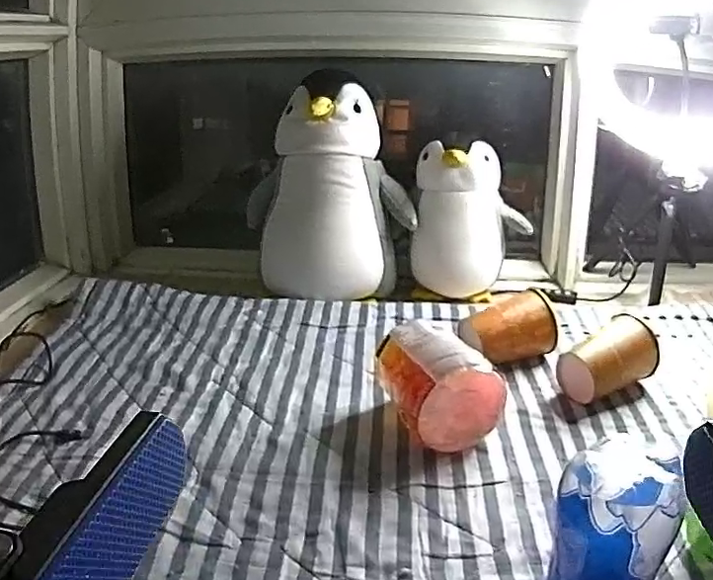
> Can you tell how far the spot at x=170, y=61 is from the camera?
Maybe 83.9 cm.
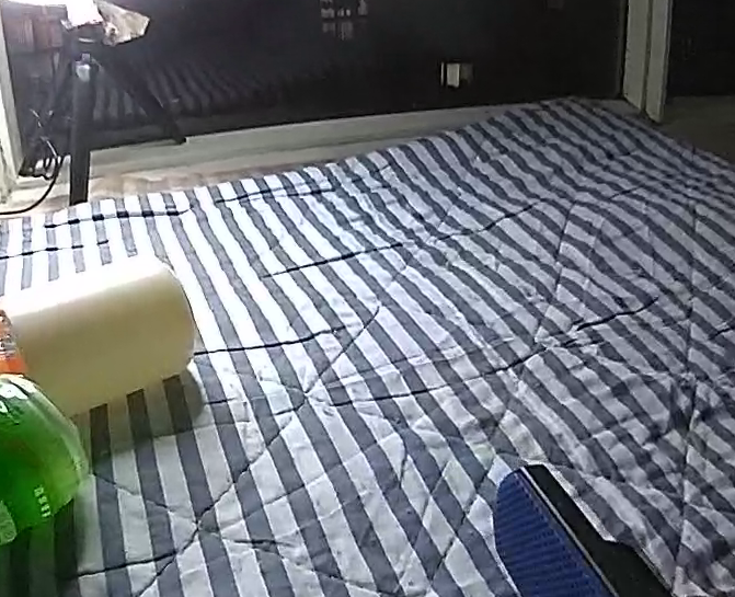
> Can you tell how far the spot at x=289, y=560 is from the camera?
Maybe 27.3 cm.
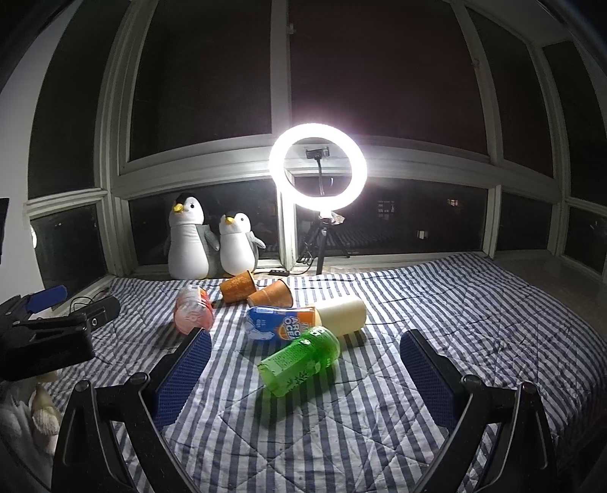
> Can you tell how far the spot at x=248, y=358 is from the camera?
Maybe 38.1 cm.
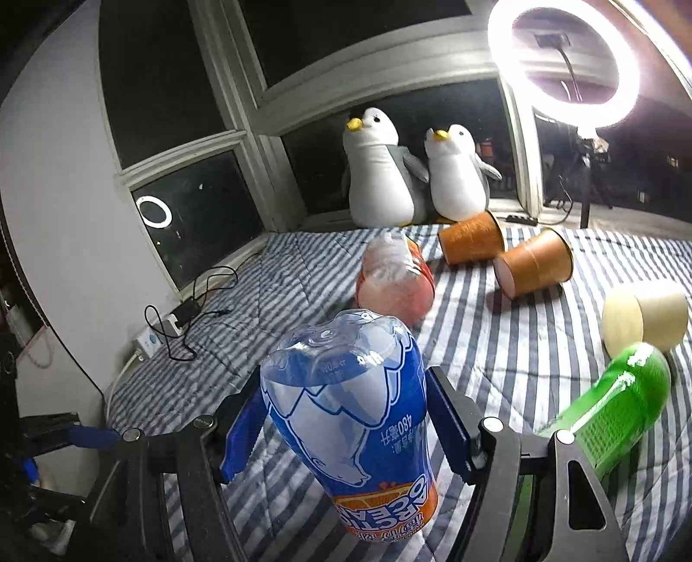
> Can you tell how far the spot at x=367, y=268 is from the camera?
Maybe 27.8 cm.
